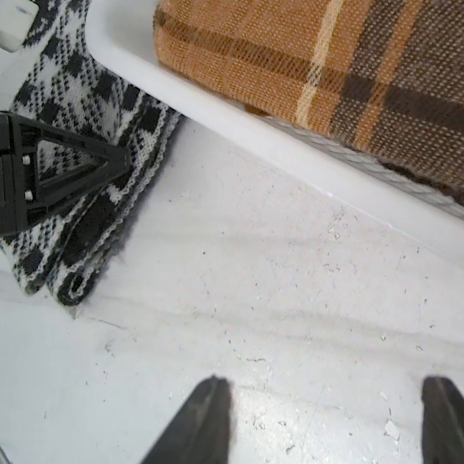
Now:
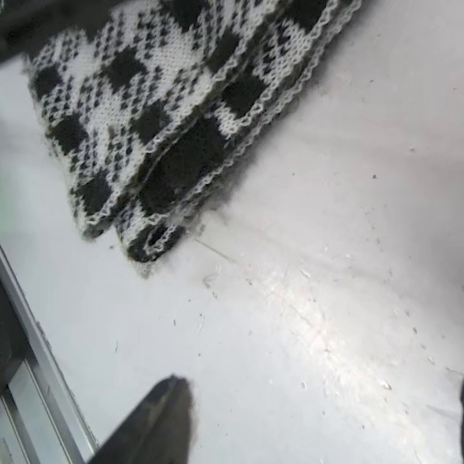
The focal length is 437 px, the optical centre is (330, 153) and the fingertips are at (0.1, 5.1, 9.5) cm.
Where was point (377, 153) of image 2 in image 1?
[203, 236]
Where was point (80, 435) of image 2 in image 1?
out of view
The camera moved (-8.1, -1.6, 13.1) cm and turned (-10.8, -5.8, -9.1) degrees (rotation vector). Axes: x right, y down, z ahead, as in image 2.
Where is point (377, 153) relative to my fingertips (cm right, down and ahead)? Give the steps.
Match in image 1: (203, 236)
Lens distortion: small
Without the rotation = (203, 236) rotated by (10.8, 5.8, 9.1) degrees = (246, 135)
Parallax in x = 246 − 377 = -131 px
Pixels from centre = 246 − 330 = -84 px
Depth = (focal length × move right − pixels from centre × move ahead) ÷ parallax = (437 × (-8.1) − (-84) × 13.1) ÷ (-131) = (-3539.7 − (-1100.4)) ÷ (-131) = -2439.3 ÷ (-131) = 18.6 cm
Right of the camera = (x − centre x) × depth ÷ focal length = (377 − 330) × 18.6 ÷ 437 = 2.0 cm
Down from the camera = (y − centre y) × depth ÷ focal length = (153 − 153) × 18.6 ÷ 437 = 0.0 cm
From the fingertips = (right, down, depth) − fingertips = (2.0, 0.0, 18.6) − (0.1, 5.1, 9.5) = (1.9, -5.1, 9.1) cm
Would closing now pinch that exact spot? no
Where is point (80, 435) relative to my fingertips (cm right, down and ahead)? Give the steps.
Match in image 1: out of view, so can't triangulate
Depth by eye ≈ 24.0 cm
Right of the camera ≈ -13.7 cm
Down from the camera ≈ 14.5 cm
From the fingertips = (right, down, depth) − fingertips = (-13.7, 14.5, 24.0) − (0.1, 5.1, 9.5) = (-13.8, 9.4, 14.5) cm
Would closing now pinch that exact spot? no
